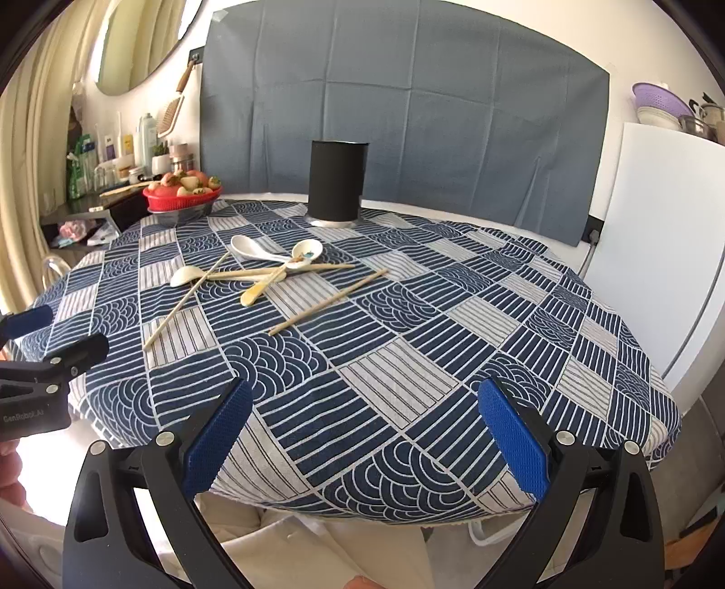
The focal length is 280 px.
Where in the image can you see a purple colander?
[659,98]

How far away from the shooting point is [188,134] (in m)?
0.598

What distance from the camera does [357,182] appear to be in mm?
477

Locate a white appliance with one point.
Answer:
(658,253)

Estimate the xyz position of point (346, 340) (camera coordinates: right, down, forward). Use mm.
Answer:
(-14, 36, 251)

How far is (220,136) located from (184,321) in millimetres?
642

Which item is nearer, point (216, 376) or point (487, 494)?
point (487, 494)

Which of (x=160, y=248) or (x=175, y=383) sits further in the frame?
(x=160, y=248)

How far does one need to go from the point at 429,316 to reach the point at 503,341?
0.088 metres

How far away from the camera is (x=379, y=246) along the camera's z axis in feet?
1.476

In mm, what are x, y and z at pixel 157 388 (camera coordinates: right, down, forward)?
(-162, 69, 170)

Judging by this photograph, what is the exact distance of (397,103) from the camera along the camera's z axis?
1.766 feet

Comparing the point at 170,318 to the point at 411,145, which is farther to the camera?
the point at 411,145

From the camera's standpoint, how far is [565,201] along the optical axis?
60.1cm

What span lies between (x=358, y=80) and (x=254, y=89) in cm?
27.2

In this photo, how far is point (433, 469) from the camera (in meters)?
0.152

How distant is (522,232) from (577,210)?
0.213 metres

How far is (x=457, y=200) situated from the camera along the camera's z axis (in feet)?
2.162

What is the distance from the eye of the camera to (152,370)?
18.3cm
